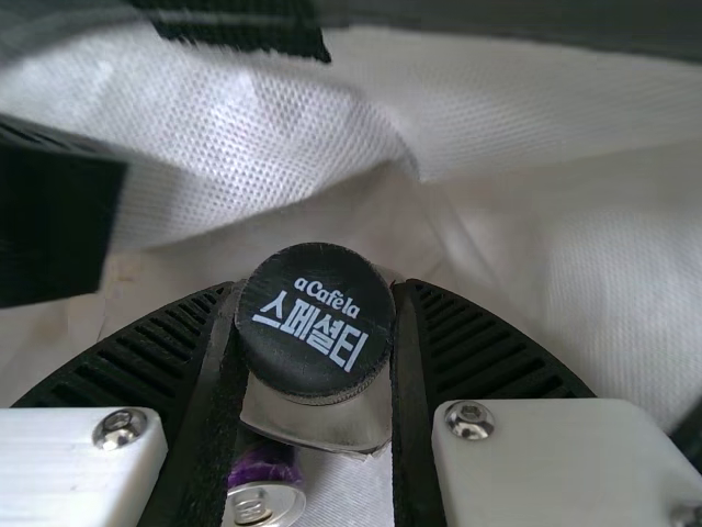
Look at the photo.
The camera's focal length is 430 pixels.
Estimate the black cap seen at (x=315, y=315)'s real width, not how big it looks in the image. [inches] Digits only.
1.4
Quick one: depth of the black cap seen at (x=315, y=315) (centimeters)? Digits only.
9.8
